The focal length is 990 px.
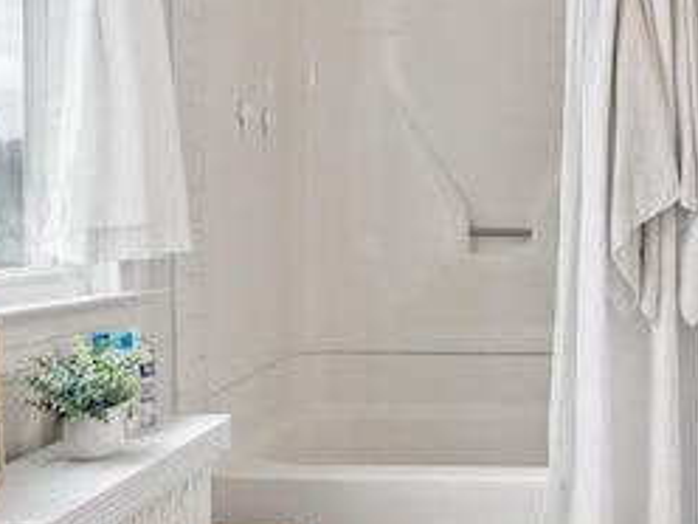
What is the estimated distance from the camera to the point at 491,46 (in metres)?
3.49

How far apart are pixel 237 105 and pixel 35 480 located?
1579mm

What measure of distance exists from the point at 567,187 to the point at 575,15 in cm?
44

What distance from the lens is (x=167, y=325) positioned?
2539mm

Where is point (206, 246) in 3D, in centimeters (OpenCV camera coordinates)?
(-37, -5, 280)

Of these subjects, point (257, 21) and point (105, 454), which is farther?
point (257, 21)

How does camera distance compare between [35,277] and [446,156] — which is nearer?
[35,277]

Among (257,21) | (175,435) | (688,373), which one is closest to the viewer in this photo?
(175,435)

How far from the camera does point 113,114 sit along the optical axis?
2.05 m

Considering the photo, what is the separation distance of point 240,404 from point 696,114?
158cm

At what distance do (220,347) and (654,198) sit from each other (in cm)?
129

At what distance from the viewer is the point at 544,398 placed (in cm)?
353

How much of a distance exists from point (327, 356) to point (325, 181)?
626mm

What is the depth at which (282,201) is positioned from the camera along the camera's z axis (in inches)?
137

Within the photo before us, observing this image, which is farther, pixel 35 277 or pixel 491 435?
pixel 491 435

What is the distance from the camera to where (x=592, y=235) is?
239 cm

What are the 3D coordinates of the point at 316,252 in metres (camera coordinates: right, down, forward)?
(-0.10, -0.04, 3.63)

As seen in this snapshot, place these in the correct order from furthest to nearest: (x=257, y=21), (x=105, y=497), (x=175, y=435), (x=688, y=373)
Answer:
(x=257, y=21) → (x=688, y=373) → (x=175, y=435) → (x=105, y=497)

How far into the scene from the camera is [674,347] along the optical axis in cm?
240

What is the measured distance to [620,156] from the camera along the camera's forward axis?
232cm

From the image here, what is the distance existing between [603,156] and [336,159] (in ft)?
4.72

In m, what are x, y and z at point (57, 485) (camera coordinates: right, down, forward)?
(-0.43, 0.34, 1.64)

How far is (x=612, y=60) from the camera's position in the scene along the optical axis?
7.67ft
